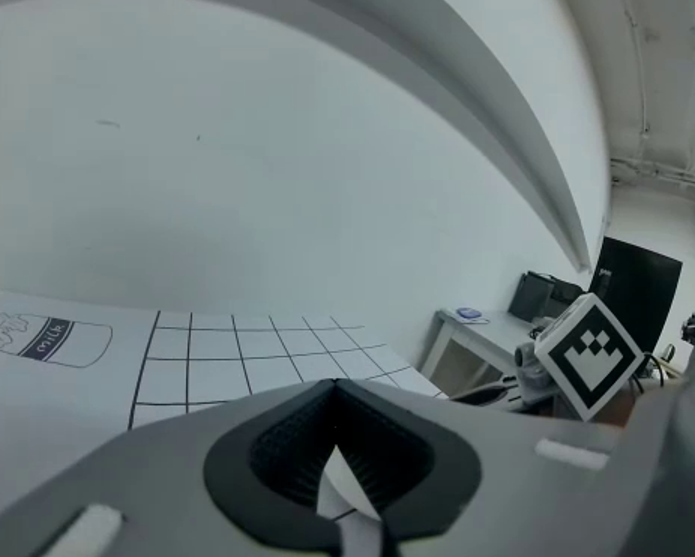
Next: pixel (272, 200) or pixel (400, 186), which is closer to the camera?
Pixel (272, 200) is nearer.

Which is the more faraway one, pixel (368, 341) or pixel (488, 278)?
Pixel (488, 278) is further.

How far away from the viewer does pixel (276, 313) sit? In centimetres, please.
About 43.7 centimeters from the camera.

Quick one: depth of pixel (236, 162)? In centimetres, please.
Somewhere near 34.9 centimeters.

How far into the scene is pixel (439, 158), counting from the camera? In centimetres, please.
Around 55.4 centimeters.

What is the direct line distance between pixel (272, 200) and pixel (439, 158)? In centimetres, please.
About 45.9 centimeters.

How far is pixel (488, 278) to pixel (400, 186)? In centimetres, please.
Roughly 64.7 centimeters in a straight line.

